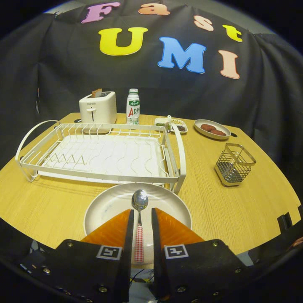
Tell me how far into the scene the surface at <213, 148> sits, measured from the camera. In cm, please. Roughly 50.8 cm from the viewpoint.
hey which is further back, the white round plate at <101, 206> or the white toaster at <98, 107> The white toaster.
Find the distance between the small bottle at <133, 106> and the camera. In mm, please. The small bottle at <133, 106> sits about 521 mm away.
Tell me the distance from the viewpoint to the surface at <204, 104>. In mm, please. Somewhere near 888 mm.
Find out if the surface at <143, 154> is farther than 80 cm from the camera No
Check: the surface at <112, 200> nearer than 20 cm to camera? No
